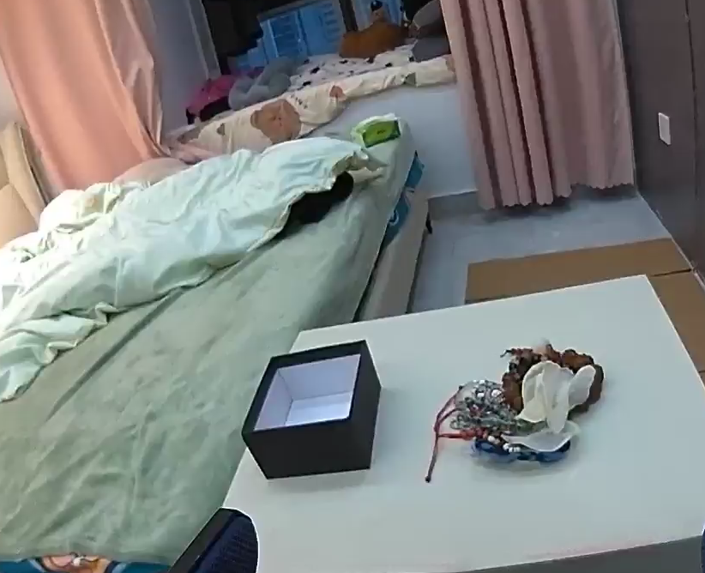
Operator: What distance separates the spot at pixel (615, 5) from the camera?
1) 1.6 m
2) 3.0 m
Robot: 1
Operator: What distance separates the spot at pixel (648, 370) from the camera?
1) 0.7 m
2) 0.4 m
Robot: 2
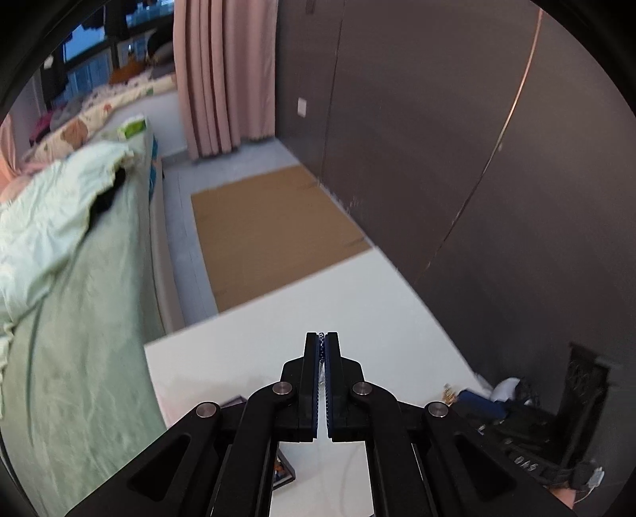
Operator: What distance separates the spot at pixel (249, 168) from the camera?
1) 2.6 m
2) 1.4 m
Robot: 2
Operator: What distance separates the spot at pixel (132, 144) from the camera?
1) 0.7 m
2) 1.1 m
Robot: 1
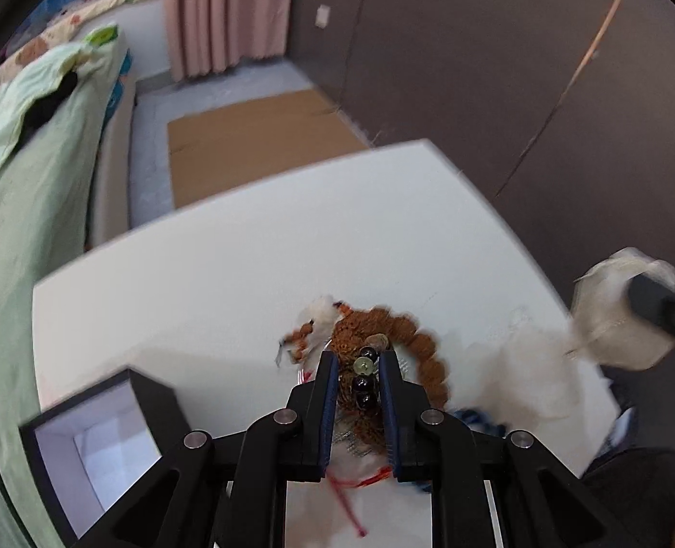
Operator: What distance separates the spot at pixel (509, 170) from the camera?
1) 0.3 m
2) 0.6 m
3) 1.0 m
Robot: 2
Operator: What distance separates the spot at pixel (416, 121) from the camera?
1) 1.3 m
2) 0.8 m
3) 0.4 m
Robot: 2
